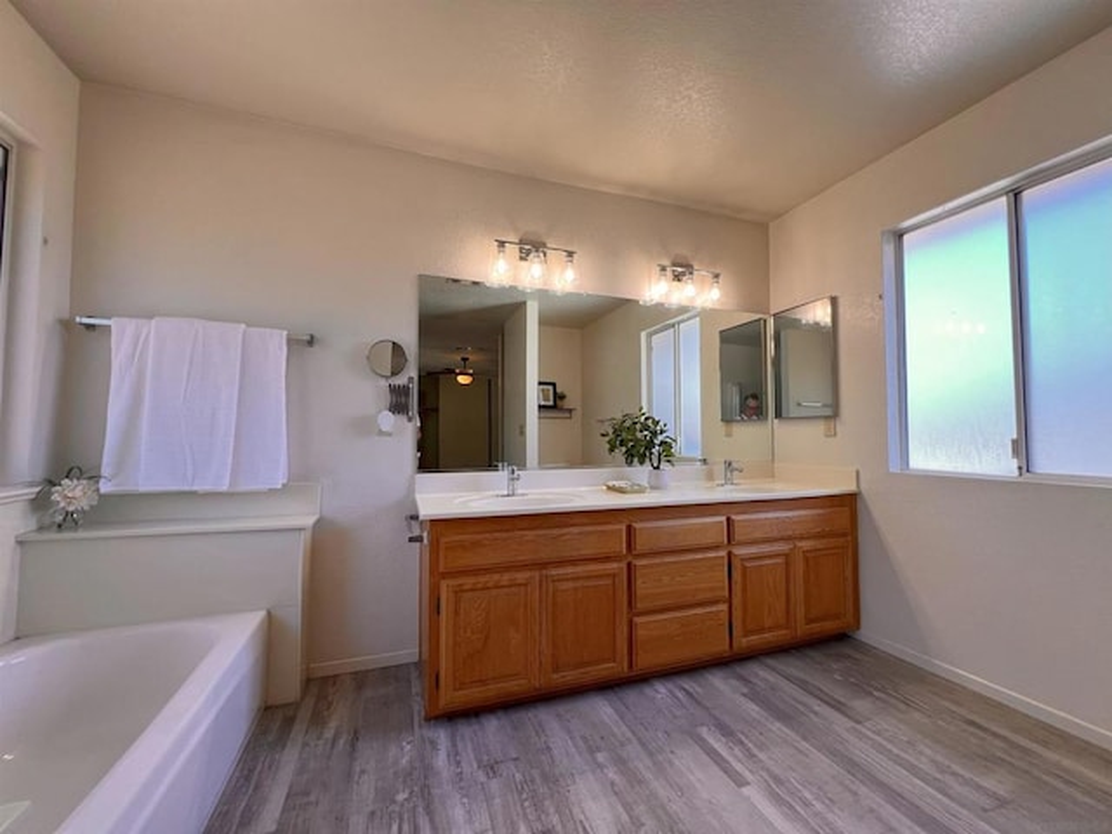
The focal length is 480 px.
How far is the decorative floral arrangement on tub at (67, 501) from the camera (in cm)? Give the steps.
Opposite edges: (71, 465), (71, 527)
True size ≈ 23.1 cm
Size in pixels = 527 − 465 = 62 px
Depth = focal length × true size ÷ size in pixels = 480 × 23.1 ÷ 62 = 178.8 cm
